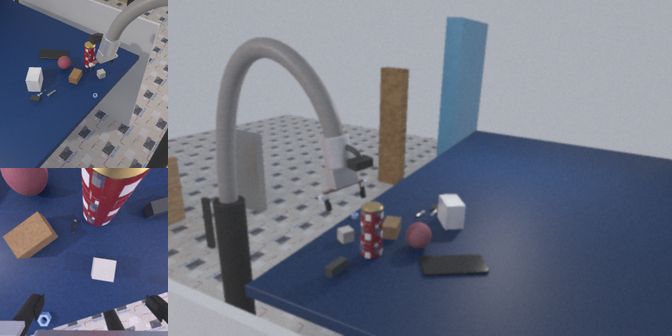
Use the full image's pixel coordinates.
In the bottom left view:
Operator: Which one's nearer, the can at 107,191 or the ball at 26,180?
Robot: The can.
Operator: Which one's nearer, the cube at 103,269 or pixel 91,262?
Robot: The cube at 103,269.
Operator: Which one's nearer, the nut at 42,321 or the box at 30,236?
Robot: The box.
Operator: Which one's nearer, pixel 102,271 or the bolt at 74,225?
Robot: Pixel 102,271.
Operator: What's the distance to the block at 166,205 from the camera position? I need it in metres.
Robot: The camera is 0.180 m from the block at 166,205.
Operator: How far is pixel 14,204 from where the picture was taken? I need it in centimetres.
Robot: 20.5 cm, roughly.
